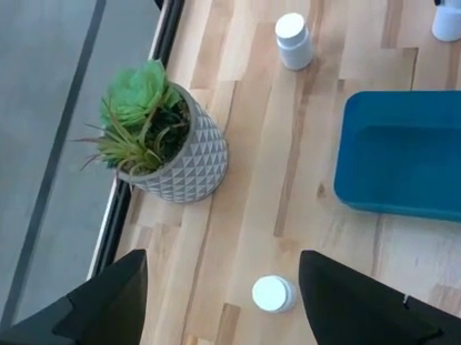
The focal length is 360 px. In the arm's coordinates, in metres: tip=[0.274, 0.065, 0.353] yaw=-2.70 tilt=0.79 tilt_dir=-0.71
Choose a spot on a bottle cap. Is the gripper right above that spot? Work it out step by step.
Bottle cap: at (291, 28)
Spot straight below the gripper: (317, 318)
Gap right in the image ~ 0.017 m (measured in the arm's xy plane; from this camera angle, the point appears left of the landing spot)
Gap up in the image ~ 0.339 m
Image right, in the arm's axes = (cos(yaw), sin(yaw)) = (cos(-2.70), sin(-2.70)) = (-0.904, -0.427)
Image up, in the arm's axes = (-sin(yaw), cos(yaw)) = (0.427, -0.904)
Move = gap right * image right + gap up * image up = 0.017 * (-0.904, -0.427) + 0.339 * (0.427, -0.904) = (0.129, -0.314) m
Target = tip + move = (0.274, 0.065) + (0.129, -0.314) = (0.403, -0.249) m
Distance to move = sqrt(0.129**2 + (-0.314)**2) = 0.339 m
Lined up (within 0.02 m)? 0.339 >= 0.02, so no
